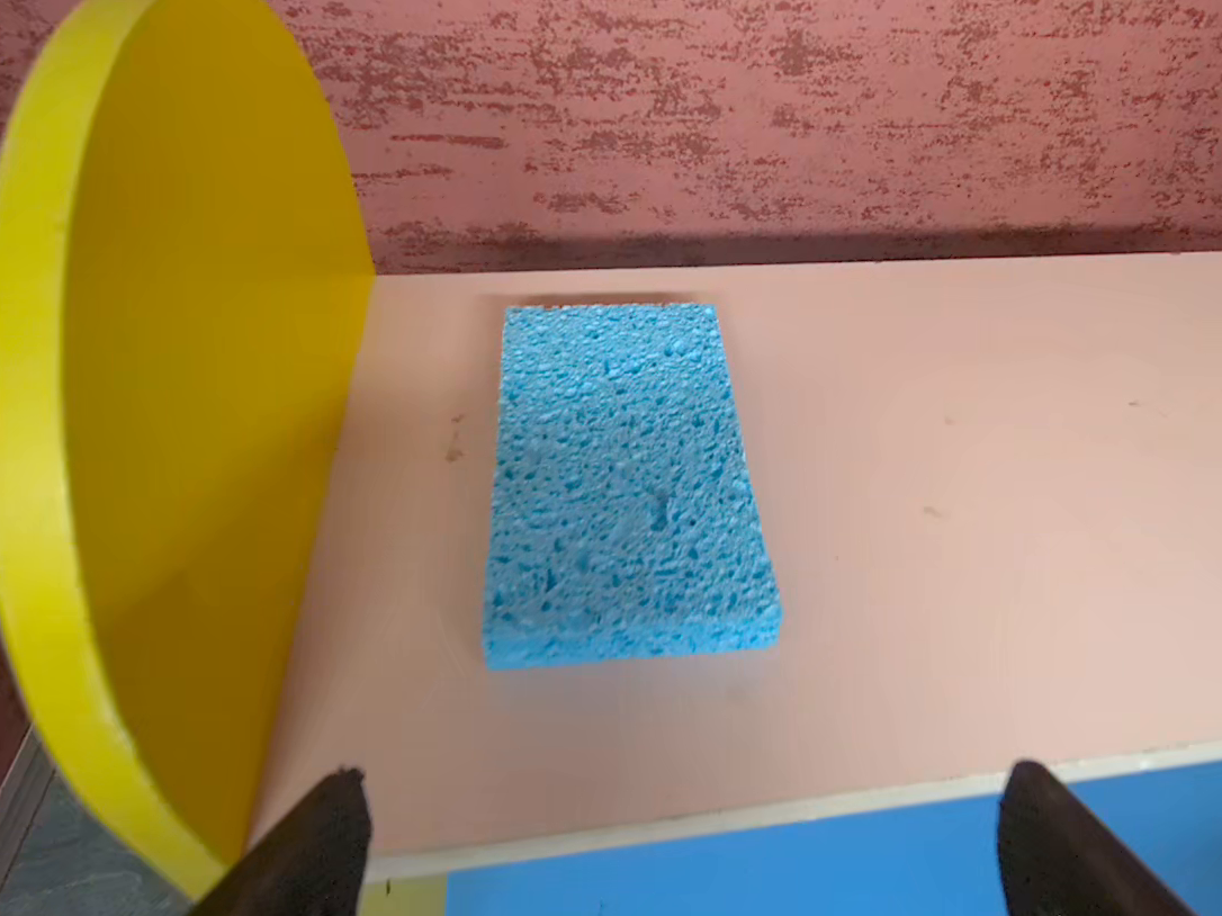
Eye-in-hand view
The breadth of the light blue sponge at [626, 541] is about 74 mm.
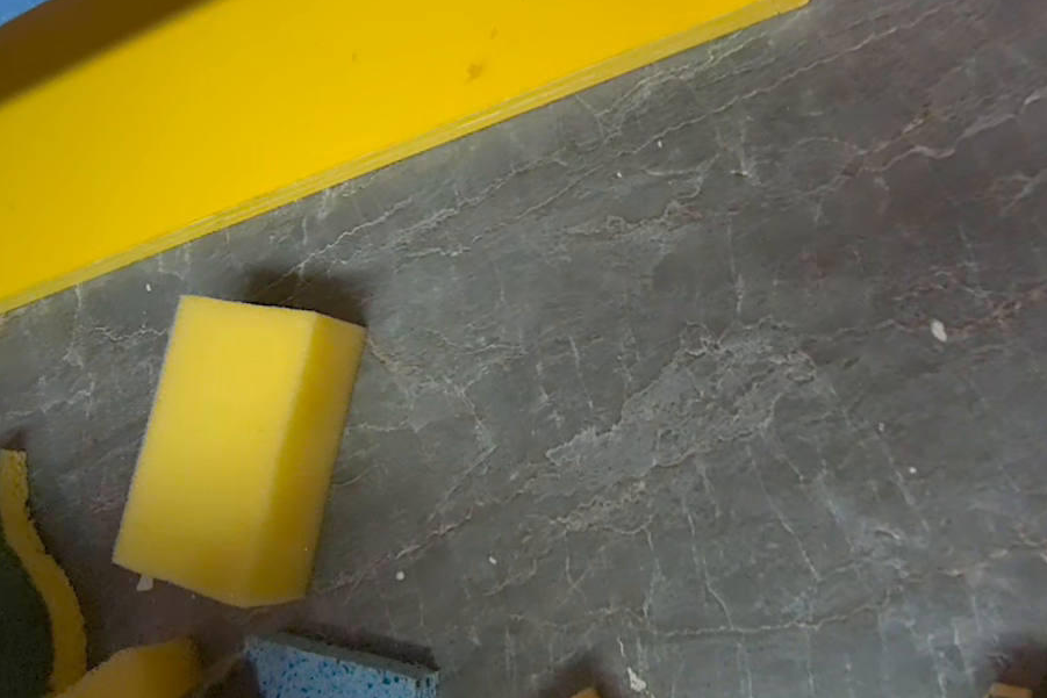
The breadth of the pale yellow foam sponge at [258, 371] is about 74 mm.
